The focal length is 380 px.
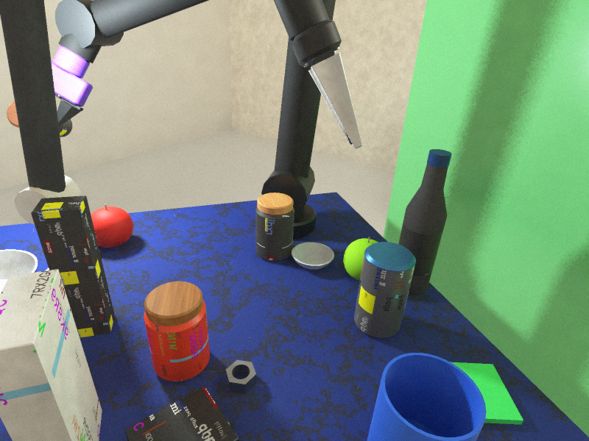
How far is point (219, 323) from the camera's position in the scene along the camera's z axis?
1.761 feet

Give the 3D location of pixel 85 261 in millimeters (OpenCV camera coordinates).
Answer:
(-249, 49, 451)

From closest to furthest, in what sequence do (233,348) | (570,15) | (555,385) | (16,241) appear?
1. (233,348)
2. (570,15)
3. (555,385)
4. (16,241)

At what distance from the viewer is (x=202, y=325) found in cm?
43.2

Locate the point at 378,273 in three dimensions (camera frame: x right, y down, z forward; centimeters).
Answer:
(10.6, 6.6, 47.4)

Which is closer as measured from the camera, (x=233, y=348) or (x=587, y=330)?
(x=233, y=348)

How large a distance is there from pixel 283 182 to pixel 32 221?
38.9 centimetres

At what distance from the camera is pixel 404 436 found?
311 millimetres

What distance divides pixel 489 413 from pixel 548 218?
347mm

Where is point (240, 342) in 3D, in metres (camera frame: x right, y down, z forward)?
(-0.073, 0.164, 0.507)

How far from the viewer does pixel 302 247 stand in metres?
0.693

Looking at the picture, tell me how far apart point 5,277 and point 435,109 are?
0.867 m

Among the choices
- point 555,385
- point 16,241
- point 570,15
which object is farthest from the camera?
point 16,241

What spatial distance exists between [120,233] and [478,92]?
0.707 m

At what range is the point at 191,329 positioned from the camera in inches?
16.36

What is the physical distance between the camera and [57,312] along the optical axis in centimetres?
30.6

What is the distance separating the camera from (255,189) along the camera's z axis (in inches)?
115.53

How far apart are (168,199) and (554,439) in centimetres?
261.4

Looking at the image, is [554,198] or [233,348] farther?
[554,198]

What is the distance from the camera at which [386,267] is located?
0.467 metres

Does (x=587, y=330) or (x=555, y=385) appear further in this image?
(x=555, y=385)

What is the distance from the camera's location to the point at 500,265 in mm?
712

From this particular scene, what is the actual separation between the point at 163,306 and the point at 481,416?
0.323 meters
